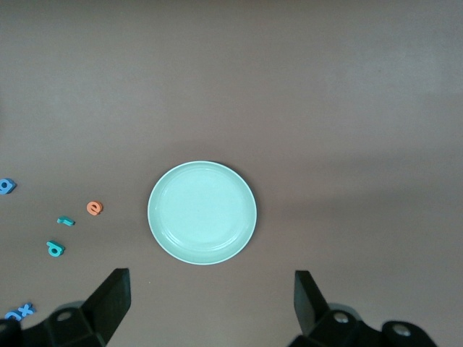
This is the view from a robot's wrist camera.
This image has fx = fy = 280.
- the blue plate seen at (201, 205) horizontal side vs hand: left
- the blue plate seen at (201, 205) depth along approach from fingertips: 36.2 centimetres
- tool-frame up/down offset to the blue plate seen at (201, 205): down by 4.1 centimetres
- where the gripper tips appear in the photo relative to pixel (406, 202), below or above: below
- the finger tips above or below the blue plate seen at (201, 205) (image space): below
